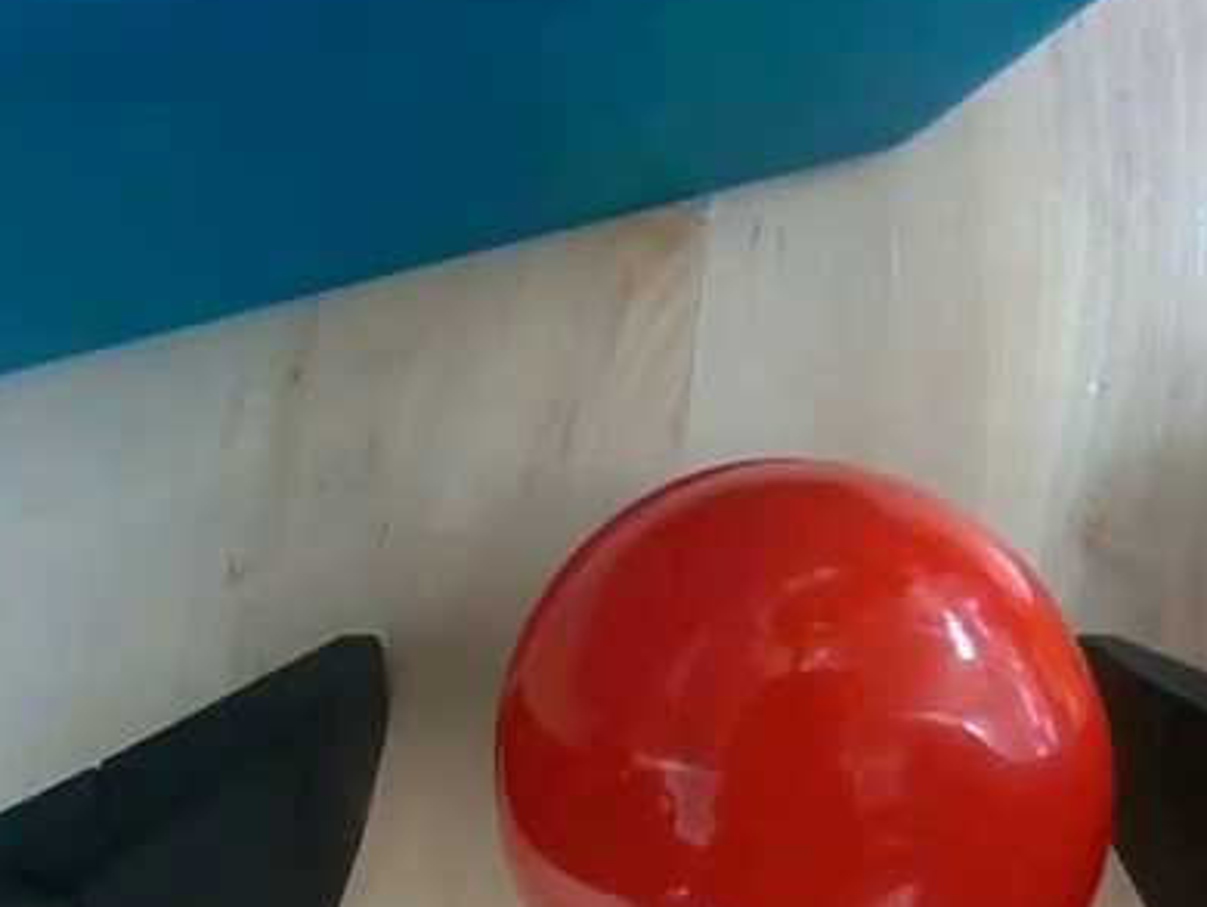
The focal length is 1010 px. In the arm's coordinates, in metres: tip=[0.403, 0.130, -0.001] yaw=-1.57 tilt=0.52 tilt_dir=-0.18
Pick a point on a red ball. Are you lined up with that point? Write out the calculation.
Red ball: at (806, 753)
Where the gripper would land: (755, 681)
Error right in the picture ≈ -0.002 m
Error up in the picture ≈ -0.005 m
Picture right, in the arm's axes = (cos(yaw), sin(yaw)) = (cos(-1.57), sin(-1.57)) = (0.001, -1.000)
Picture up, in the arm's axes = (-sin(yaw), cos(yaw)) = (1.000, 0.001)
Move = error right · picture right + error up · picture up = -0.002 · (0.001, -1.000) + (-0.005) · (1.000, 0.001) = (-0.005, 0.002) m
Goal = tip + move = (0.403, 0.130) + (-0.005, 0.002) = (0.398, 0.132) m
Distance to move = √((-0.005)² + 0.002²) = 0.005 m
Lined up (within 0.02 m)? 0.005 < 0.02, so yes
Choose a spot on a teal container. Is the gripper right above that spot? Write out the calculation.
Teal container: at (35, 156)
Where the gripper would land: (755, 681)
Error right in the picture ≈ -0.056 m
Error up in the picture ≈ 0.034 m
Picture right, in the arm's axes = (cos(yaw), sin(yaw)) = (cos(-1.57), sin(-1.57)) = (0.001, -1.000)
Picture up, in the arm's axes = (-sin(yaw), cos(yaw)) = (1.000, 0.001)
Move = error right · picture right + error up · picture up = -0.056 · (0.001, -1.000) + 0.034 · (1.000, 0.001) = (0.034, 0.056) m
Goal = tip + move = (0.403, 0.130) + (0.034, 0.056) = (0.437, 0.186) m
Distance to move = √(0.034² + 0.056²) = 0.066 m
Lined up (within 0.02 m)? 0.066 ≥ 0.02, so no
